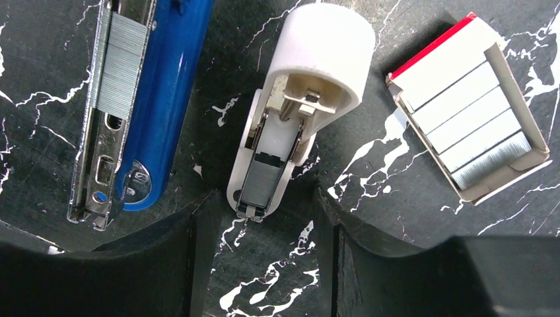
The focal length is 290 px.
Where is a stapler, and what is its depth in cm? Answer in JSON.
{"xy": [150, 32], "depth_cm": 9.2}
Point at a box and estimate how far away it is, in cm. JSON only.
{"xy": [469, 45], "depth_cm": 10.5}
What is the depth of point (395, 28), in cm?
11.5
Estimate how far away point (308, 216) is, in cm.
15.9
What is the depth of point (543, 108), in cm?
13.0
